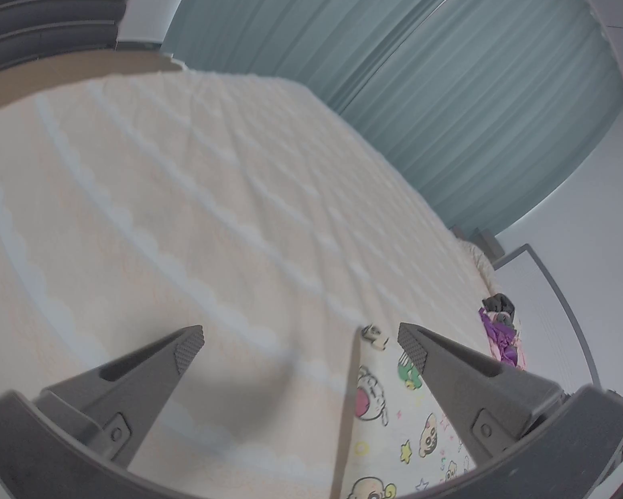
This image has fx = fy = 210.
Query: Tell me the distance between the camera and the point at (296, 279). (Unit: cm)
Result: The depth is 20.5cm.
Query: The point at (296, 279) to the point at (461, 207), how far? (Unit: cm)
Result: About 175.8cm apart.
Query: The point at (461, 207) or the point at (313, 125), which one's closer?
Result: That would be the point at (313, 125).
